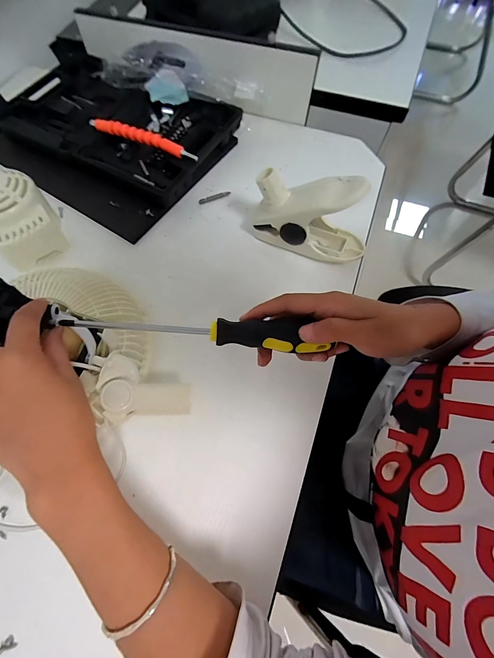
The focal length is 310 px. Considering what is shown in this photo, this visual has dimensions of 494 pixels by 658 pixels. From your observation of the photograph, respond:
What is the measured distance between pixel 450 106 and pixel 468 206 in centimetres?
73.0

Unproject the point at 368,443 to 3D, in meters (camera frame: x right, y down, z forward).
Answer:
(0.162, 0.155, 0.420)

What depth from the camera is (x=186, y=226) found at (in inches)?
16.66

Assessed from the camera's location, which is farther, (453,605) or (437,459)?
(437,459)

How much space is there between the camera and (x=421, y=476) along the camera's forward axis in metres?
0.23

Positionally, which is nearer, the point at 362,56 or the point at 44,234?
the point at 44,234

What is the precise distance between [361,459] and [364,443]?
0.072 ft

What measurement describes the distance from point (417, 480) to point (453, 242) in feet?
5.25

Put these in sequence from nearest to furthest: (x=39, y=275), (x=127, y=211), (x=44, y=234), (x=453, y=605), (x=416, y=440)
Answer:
(x=453, y=605)
(x=416, y=440)
(x=39, y=275)
(x=44, y=234)
(x=127, y=211)

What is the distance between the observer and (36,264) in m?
0.38

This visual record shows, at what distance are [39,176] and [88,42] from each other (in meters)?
0.27

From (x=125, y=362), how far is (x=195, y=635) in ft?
0.66

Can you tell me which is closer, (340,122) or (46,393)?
(46,393)

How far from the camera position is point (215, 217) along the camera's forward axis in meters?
0.43

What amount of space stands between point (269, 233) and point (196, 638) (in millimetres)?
386

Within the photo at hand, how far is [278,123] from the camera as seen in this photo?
524mm

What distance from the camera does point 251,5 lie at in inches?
21.87

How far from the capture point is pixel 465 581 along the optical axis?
18.3cm

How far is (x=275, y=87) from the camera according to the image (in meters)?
0.48

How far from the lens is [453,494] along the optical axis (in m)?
0.20

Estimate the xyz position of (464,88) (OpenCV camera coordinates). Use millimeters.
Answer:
(1335, -1489, 2031)

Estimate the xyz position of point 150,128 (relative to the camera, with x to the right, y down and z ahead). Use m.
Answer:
(-0.152, -0.313, 0.477)

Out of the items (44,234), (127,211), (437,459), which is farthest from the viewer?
(127,211)
